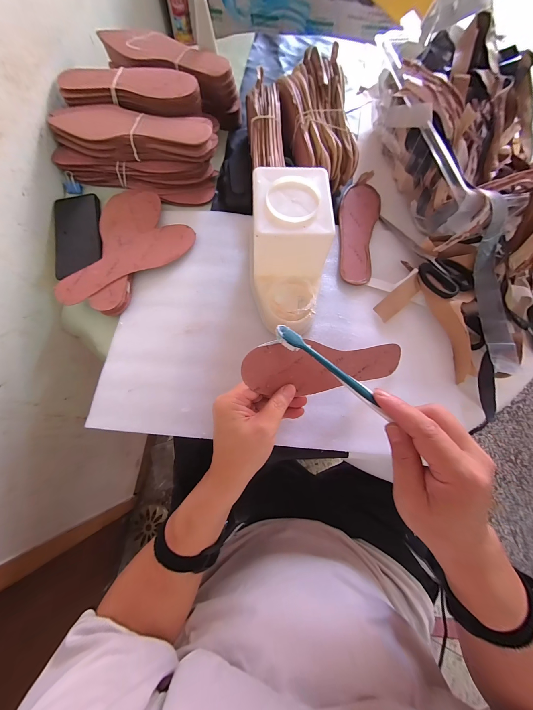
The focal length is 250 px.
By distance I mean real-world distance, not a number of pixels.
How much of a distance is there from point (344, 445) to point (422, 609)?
330 mm

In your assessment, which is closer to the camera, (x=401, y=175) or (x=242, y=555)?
(x=242, y=555)

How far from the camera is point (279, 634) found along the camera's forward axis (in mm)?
280

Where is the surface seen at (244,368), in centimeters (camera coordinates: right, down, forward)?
(-2.4, 1.5, 27.0)

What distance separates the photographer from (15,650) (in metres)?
0.48

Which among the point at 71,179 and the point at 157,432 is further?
the point at 71,179

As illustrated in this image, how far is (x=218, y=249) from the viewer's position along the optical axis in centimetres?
41.4

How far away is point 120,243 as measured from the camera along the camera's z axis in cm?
41.8

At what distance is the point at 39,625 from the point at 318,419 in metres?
0.76

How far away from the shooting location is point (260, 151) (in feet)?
1.36

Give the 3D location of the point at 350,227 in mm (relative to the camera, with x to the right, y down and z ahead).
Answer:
(146, -221, 437)

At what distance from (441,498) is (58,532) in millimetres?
773

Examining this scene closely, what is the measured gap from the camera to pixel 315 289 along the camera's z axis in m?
0.36

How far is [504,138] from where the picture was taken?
393 millimetres

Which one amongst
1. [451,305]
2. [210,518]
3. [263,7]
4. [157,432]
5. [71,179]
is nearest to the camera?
[210,518]

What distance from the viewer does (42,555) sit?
1.641ft

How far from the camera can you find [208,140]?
0.41 meters

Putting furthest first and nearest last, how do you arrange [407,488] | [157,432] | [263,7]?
[263,7]
[157,432]
[407,488]

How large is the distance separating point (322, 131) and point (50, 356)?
630 millimetres

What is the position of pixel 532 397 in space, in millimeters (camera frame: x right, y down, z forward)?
(1125, 179, 1069)

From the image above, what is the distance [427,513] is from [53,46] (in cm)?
84.6

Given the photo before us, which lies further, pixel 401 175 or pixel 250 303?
pixel 401 175

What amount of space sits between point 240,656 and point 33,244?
643 millimetres
